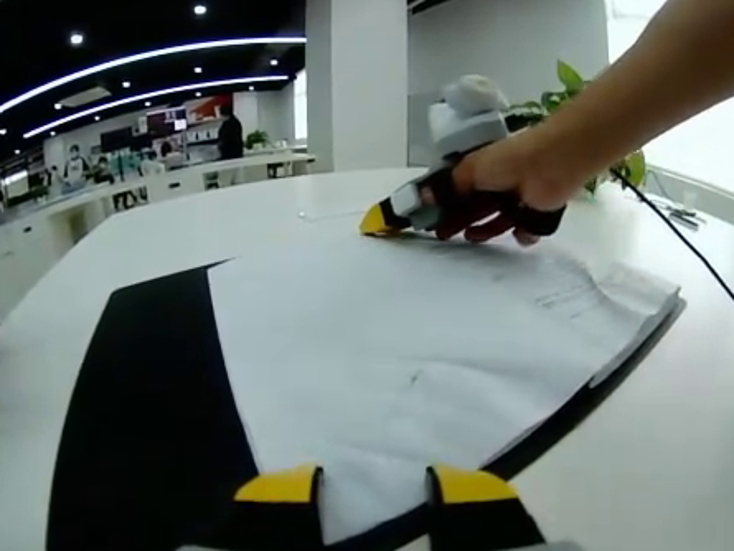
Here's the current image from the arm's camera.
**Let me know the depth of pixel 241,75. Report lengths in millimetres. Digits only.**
5627

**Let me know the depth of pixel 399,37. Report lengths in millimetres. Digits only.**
2601

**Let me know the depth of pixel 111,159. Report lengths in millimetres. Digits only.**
4242

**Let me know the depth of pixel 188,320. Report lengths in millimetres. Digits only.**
230

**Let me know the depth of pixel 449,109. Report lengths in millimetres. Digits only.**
296

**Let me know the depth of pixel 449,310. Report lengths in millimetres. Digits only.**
219

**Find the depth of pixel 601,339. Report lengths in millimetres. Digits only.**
174

